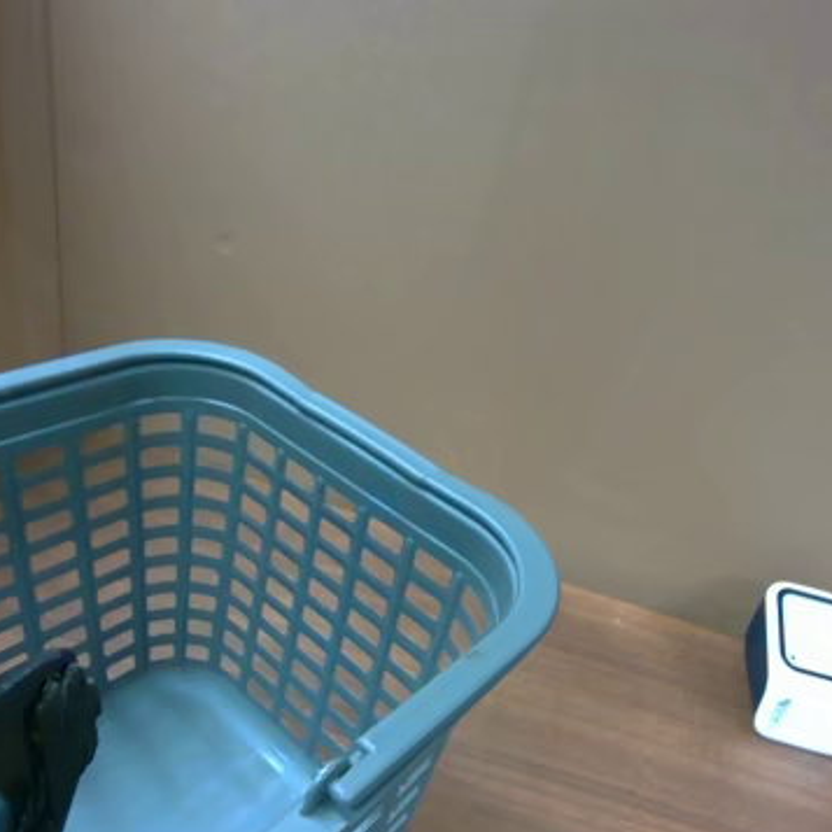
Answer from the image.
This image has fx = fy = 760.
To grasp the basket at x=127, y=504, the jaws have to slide left.
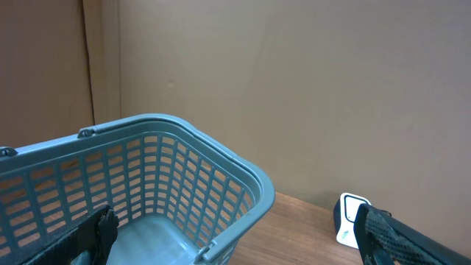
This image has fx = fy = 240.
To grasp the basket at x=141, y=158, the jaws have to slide left.
